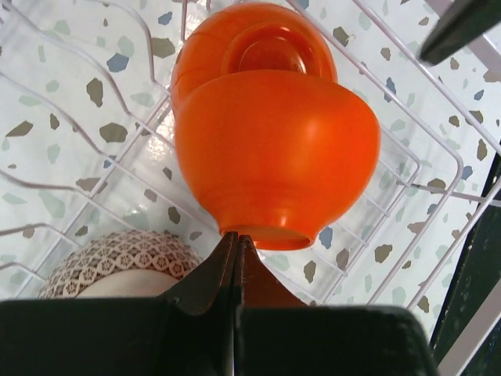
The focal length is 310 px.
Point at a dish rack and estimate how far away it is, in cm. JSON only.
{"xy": [127, 174], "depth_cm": 22.6}
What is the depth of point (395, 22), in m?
0.25
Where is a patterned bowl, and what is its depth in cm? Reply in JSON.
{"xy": [112, 260], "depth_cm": 16.1}
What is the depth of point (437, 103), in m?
0.27
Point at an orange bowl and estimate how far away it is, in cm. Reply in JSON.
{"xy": [277, 146], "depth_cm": 11.9}
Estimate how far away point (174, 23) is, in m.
0.22
